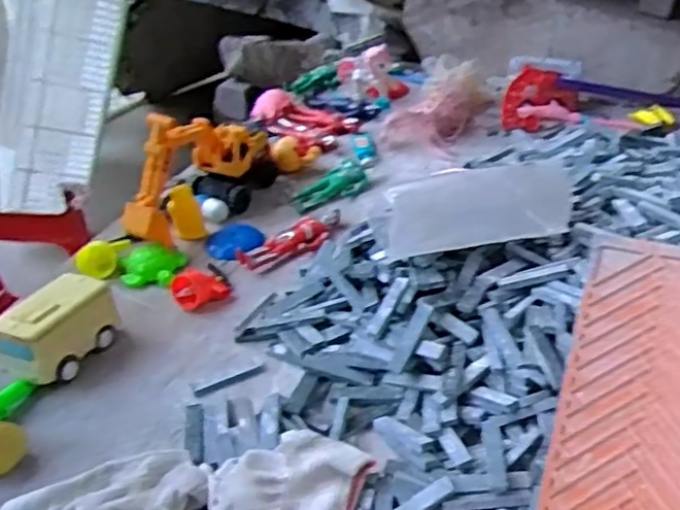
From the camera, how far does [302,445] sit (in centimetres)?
53.0

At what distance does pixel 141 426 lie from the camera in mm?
604

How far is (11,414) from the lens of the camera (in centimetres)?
59.5

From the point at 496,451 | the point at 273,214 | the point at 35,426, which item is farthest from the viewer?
the point at 273,214

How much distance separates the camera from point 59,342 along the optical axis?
0.623m

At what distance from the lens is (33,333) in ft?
1.981

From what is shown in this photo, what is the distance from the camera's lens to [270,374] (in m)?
0.632

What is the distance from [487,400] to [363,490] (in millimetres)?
124

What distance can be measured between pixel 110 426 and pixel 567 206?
442 mm

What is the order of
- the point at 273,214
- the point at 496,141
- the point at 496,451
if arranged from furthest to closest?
the point at 496,141 > the point at 273,214 > the point at 496,451

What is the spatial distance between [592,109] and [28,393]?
2.579 feet

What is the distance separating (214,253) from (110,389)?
0.188 meters

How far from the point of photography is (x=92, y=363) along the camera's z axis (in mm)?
654

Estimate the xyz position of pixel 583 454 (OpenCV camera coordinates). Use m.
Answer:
(0.177, 0.145, 0.470)

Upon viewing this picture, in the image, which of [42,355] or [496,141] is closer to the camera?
[42,355]

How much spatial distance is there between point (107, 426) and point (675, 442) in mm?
452

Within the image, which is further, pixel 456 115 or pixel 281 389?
pixel 456 115

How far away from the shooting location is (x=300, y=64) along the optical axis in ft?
4.202

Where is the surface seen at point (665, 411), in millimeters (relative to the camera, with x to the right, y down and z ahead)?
(242, 116, 473)

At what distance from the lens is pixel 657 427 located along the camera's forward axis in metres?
0.467

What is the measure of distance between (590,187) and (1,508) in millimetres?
570

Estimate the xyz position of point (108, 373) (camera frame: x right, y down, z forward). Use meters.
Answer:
(-0.193, 0.105, 0.651)

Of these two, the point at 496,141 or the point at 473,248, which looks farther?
the point at 496,141
